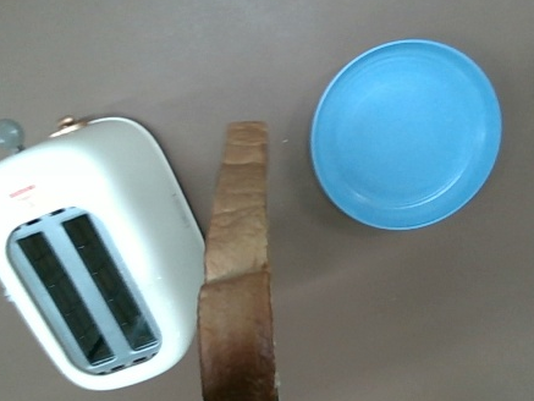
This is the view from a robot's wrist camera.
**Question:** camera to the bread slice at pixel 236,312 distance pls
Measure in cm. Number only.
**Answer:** 12.6

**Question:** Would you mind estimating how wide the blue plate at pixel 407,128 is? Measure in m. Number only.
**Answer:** 0.198

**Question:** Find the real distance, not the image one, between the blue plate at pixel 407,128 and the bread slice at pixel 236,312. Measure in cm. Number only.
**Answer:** 42.8

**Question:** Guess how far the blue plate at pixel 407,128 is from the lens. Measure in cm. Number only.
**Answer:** 50.8

